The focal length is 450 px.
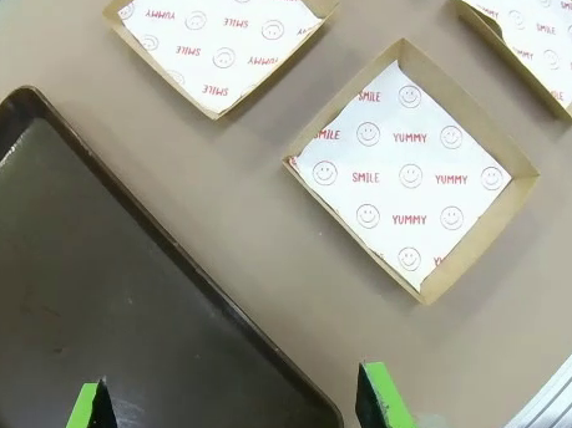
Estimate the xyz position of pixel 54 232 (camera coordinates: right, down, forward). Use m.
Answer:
(-0.191, 0.013, 0.340)

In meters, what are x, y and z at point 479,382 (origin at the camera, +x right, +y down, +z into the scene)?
(0.156, 0.130, 0.318)

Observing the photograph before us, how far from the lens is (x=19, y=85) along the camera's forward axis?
0.353 meters

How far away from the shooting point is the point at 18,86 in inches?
13.92

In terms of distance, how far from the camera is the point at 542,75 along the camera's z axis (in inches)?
12.88

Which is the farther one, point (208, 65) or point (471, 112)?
point (208, 65)

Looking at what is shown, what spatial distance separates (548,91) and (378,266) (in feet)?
0.636

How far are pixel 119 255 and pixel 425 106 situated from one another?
265mm

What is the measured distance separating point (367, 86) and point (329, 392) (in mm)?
232

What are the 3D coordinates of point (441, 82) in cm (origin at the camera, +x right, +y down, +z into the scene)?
(11.6, -9.7, 31.3)

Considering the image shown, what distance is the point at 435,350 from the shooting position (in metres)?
0.322

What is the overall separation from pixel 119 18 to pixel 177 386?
30.9 cm

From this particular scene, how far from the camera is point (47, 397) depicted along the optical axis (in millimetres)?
334

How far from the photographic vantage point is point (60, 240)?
1.112 feet

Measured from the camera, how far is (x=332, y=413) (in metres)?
0.317

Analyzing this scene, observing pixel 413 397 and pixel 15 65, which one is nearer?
pixel 413 397

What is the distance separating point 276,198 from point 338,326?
10.6 cm

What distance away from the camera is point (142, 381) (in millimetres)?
329

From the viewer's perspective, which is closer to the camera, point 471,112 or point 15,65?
point 471,112

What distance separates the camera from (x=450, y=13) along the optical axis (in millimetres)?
335

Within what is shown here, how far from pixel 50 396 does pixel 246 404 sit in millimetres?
176
